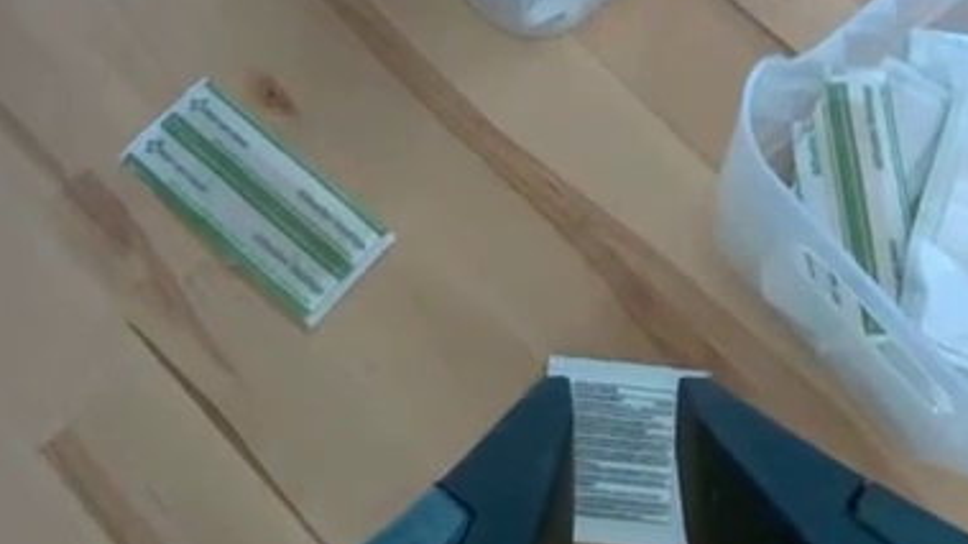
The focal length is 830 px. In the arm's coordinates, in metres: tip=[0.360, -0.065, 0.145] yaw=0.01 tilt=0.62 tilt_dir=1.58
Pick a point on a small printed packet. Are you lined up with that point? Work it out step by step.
Small printed packet: at (624, 453)
Where the gripper would land, going straight down: (600, 470)
Offset right in the image ≈ 0.007 m
Offset up in the image ≈ 0.005 m
Image right, in the arm's axes = (cos(yaw), sin(yaw)) = (cos(0.01), sin(0.01)) = (1.000, 0.010)
Image up, in the arm's axes = (-sin(yaw), cos(yaw)) = (-0.010, 1.000)
Move = offset right × image right + offset up × image up = 0.007 × (1.000, 0.010) + 0.005 × (-0.010, 1.000) = (0.007, 0.005) m
Target = tip + move = (0.360, -0.065) + (0.007, 0.005) = (0.367, -0.060) m
Distance to move = √(0.007² + 0.005²) = 0.009 m
Lined up (within 0.02 m)? 0.009 < 0.02, so yes
